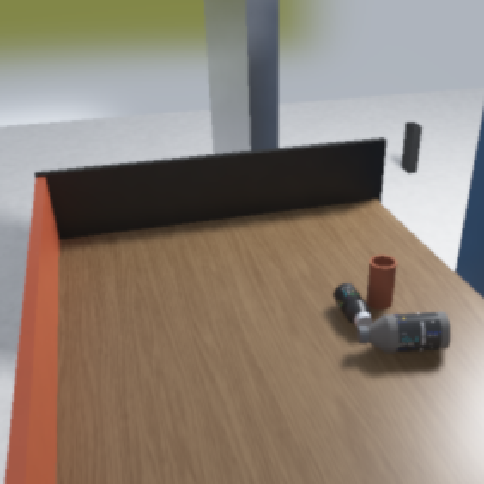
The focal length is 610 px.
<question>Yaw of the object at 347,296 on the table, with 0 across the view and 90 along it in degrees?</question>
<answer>78</answer>
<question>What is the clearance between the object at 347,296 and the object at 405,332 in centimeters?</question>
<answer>2.1</answer>
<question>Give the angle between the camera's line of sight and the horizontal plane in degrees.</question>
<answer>27</answer>
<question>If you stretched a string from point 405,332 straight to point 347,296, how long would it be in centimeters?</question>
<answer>15.1</answer>
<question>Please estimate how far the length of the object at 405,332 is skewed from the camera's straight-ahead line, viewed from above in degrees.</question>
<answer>89</answer>
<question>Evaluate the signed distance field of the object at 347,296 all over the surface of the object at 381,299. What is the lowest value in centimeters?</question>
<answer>1.9</answer>
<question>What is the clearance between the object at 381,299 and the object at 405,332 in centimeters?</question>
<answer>8.7</answer>
